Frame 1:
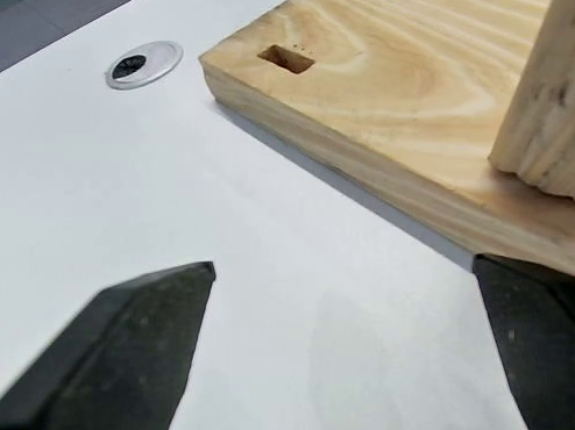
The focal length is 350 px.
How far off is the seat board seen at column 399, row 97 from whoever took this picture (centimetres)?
17.9 centimetres

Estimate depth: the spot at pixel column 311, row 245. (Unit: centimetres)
17.6 centimetres

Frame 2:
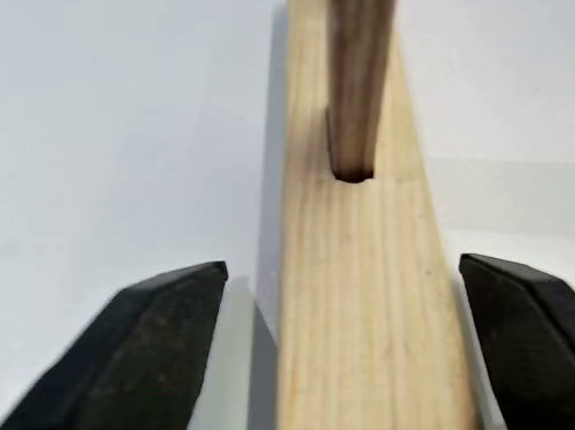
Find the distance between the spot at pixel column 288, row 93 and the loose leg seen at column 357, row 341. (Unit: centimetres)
7.6 centimetres

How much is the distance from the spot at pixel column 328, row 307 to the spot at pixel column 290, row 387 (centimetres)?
1.8 centimetres

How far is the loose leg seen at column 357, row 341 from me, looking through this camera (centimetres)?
7.0 centimetres

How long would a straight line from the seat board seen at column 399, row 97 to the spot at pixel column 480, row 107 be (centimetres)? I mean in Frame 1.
3.8 centimetres

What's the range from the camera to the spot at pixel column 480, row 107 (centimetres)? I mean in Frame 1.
16.3 centimetres

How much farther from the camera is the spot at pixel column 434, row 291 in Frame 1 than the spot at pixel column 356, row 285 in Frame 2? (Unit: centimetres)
7.1 centimetres

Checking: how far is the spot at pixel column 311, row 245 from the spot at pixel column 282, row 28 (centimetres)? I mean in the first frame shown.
15.3 centimetres

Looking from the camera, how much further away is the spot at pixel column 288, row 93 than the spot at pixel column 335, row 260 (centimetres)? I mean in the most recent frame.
3.1 centimetres

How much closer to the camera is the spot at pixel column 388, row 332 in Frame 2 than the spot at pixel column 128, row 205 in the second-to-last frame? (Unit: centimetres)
15.7 centimetres

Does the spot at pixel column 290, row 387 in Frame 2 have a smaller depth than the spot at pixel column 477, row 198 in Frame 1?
Yes

